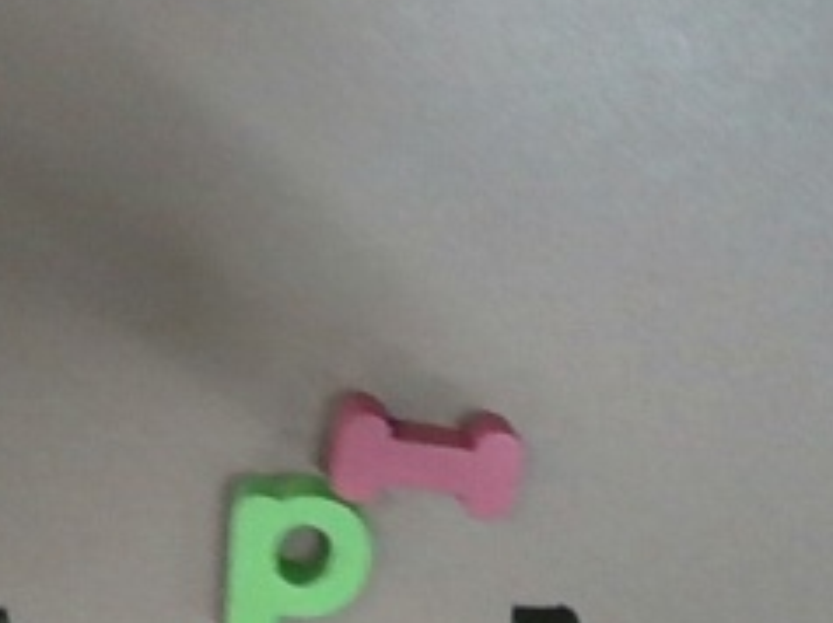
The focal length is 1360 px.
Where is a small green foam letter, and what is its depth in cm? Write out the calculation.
Pixel: (278, 579)
Opposite edges: (227, 564), (367, 571)
Size in pixels = √((367 − 227)² + (571 − 564)²) = 140 px
Actual size ≈ 2.4 cm
Depth = focal length × actual size / size in pixels = 1360 × 2.4 / 140 = 23.3 cm
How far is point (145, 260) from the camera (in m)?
0.227
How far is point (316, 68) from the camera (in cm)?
22.2
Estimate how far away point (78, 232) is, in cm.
22.5
